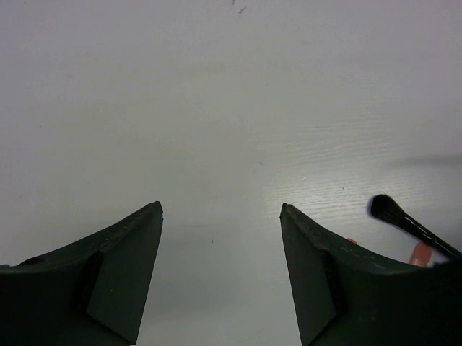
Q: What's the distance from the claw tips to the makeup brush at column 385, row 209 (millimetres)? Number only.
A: 205
